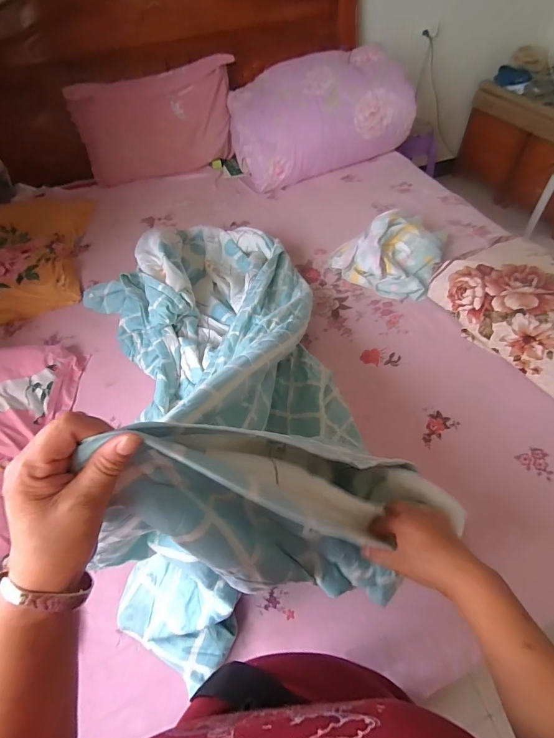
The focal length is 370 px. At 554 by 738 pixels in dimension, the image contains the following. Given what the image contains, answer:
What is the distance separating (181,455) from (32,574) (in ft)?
0.357

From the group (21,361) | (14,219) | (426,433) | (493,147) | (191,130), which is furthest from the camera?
(493,147)

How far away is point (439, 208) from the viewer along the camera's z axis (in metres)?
1.323

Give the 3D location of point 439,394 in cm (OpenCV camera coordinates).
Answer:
(39.0, 6.1, 88.3)

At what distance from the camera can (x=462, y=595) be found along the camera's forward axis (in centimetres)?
34.9

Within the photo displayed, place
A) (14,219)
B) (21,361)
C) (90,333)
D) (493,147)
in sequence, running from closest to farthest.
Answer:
(21,361), (90,333), (14,219), (493,147)

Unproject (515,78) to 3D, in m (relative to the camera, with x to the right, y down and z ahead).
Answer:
(1.190, -1.451, 1.837)

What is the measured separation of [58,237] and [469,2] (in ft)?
6.722

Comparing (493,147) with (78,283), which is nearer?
(78,283)

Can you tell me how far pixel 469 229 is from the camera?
123.4 cm

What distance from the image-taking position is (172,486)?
11.93 inches

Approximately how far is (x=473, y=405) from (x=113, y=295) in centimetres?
102.2

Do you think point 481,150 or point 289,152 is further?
point 481,150

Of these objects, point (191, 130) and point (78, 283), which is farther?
point (191, 130)

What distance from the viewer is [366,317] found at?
3.412 feet

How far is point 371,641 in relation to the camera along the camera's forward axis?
0.613 meters

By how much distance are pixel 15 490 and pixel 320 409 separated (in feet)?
1.910

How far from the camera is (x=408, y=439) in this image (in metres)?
0.813

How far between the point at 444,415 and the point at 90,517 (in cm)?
79.8

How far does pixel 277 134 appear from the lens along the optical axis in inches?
53.77

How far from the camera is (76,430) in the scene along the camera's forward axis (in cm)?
23.1

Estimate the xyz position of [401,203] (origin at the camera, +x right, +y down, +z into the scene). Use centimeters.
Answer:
(46.4, -61.9, 137.2)

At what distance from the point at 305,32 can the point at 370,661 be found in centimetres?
244.0
